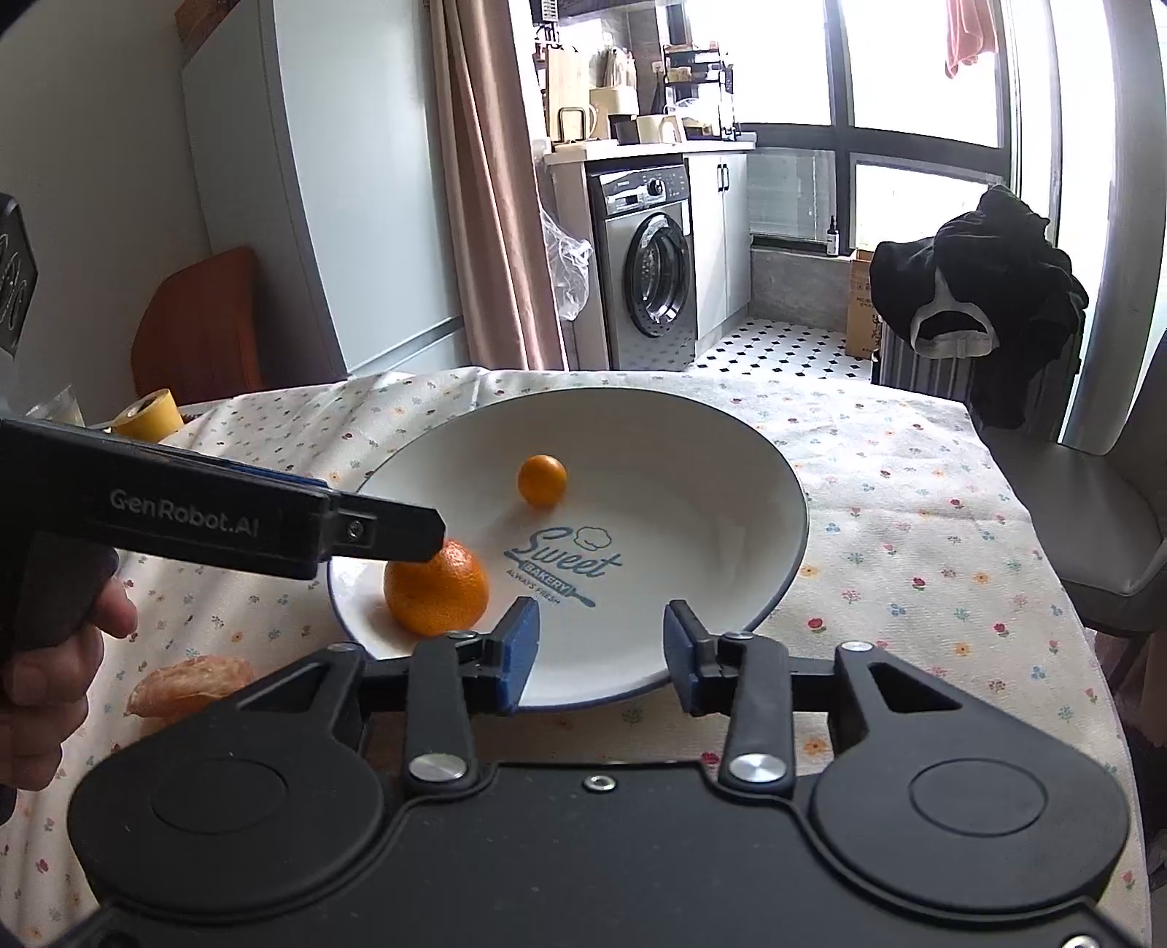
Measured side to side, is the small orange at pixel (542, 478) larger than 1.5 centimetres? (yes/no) Yes
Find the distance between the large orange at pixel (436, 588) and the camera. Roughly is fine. About 20 centimetres.
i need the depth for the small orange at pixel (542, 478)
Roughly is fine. Estimated at 27 centimetres.
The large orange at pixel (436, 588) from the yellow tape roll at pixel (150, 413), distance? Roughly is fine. Somewhere around 46 centimetres.
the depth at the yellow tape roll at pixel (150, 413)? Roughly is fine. It's 41 centimetres away.
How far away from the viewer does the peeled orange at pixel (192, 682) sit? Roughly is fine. 17 centimetres or so.
